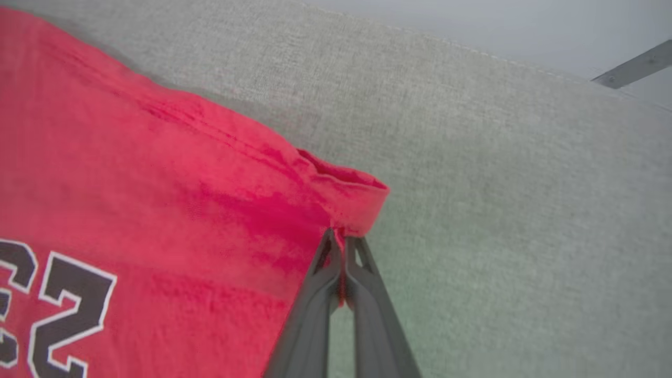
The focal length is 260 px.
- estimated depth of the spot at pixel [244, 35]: 16.5 centimeters
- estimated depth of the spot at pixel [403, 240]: 13.8 centimeters
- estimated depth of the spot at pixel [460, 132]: 15.1 centimeters
